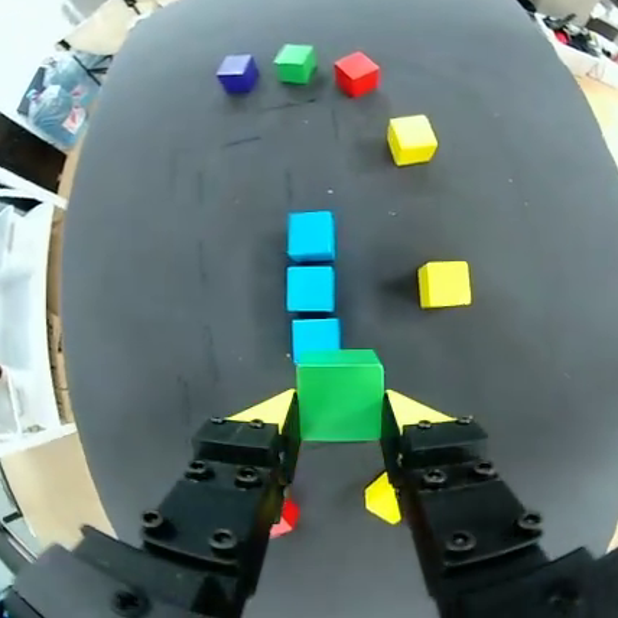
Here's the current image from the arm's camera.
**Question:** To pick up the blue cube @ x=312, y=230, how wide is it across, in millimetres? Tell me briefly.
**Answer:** The estimated width of the blue cube @ x=312, y=230 is 32 millimetres.

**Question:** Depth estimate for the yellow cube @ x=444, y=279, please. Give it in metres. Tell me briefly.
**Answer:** The yellow cube @ x=444, y=279 is at a depth of 0.198 metres.

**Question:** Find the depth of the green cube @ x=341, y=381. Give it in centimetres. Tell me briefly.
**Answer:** The camera is separated from the green cube @ x=341, y=381 by 10.0 centimetres.

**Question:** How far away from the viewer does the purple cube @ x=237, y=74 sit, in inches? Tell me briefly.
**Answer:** The camera sees the purple cube @ x=237, y=74 at a depth of 9.2 inches.

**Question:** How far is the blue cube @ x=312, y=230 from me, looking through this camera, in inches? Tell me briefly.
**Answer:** The camera sees the blue cube @ x=312, y=230 at a depth of 8.2 inches.

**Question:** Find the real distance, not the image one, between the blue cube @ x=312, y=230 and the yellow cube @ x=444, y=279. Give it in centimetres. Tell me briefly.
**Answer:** As the crow flies, the blue cube @ x=312, y=230 to the yellow cube @ x=444, y=279 is 9.6 centimetres.

